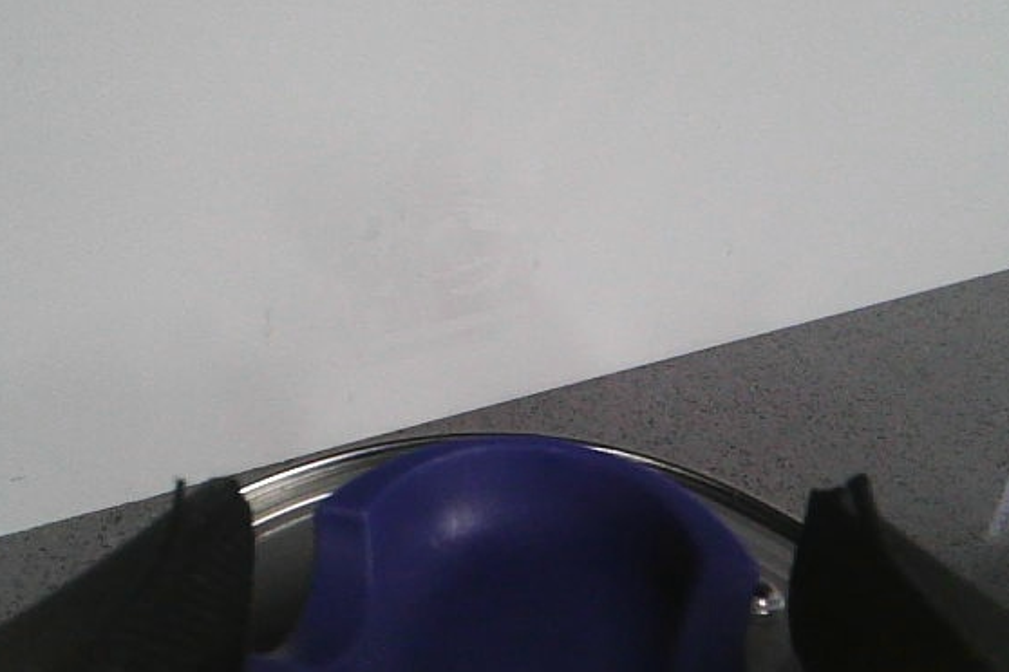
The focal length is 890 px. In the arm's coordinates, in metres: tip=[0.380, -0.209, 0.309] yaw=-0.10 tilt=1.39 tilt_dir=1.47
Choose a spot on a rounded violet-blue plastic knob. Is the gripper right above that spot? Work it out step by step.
Rounded violet-blue plastic knob: pixel (527, 598)
Spot straight below the gripper: (527, 556)
Offset right in the picture ≈ 0.000 m
Offset up in the picture ≈ -0.005 m
Picture right, in the arm's axes = (cos(yaw), sin(yaw)) = (cos(-0.10), sin(-0.10)) = (0.995, -0.100)
Picture up, in the arm's axes = (-sin(yaw), cos(yaw)) = (0.100, 0.995)
Move = offset right × picture right + offset up × picture up = 0.000 × (0.995, -0.100) + (-0.005) × (0.100, 0.995) = (-0.001, -0.005) m
Goal = tip + move = (0.380, -0.209) + (-0.001, -0.005) = (0.379, -0.214) m
Distance to move = √((-0.001)² + (-0.005)²) = 0.005 m
Lined up (within 0.02 m)? 0.005 < 0.02, so yes
